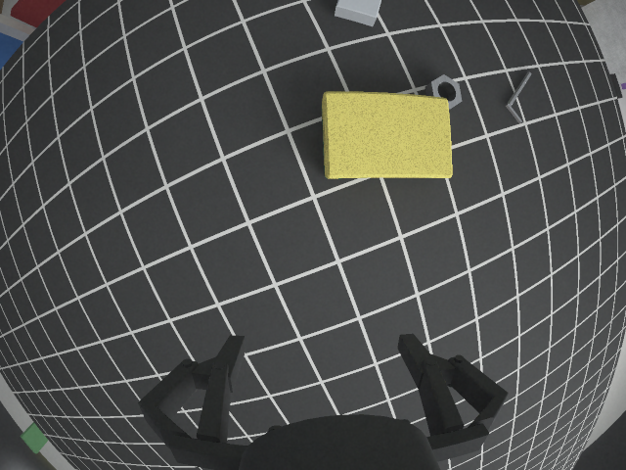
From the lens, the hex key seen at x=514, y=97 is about nineteen centimetres away.
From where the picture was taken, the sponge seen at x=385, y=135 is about eighteen centimetres away.
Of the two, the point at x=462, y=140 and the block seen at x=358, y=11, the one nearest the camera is the block seen at x=358, y=11.
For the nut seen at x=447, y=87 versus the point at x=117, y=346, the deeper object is the point at x=117, y=346.
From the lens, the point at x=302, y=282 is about twenty-two centimetres away.
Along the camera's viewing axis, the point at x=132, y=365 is twenty-four centimetres out.
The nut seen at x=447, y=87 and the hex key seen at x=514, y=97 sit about eight centimetres from each other.
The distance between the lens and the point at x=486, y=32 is nineteen centimetres.
